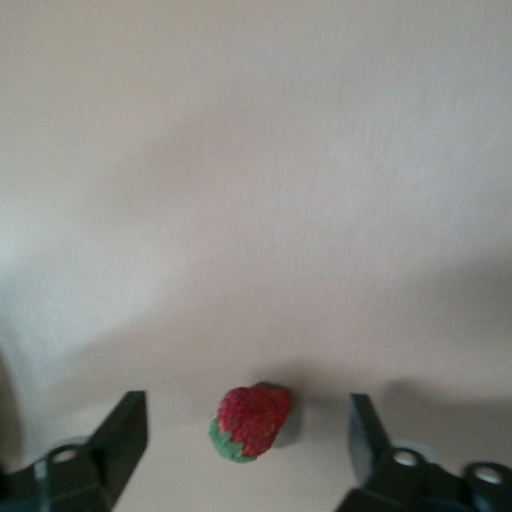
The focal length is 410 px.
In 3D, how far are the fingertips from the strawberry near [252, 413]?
3 mm
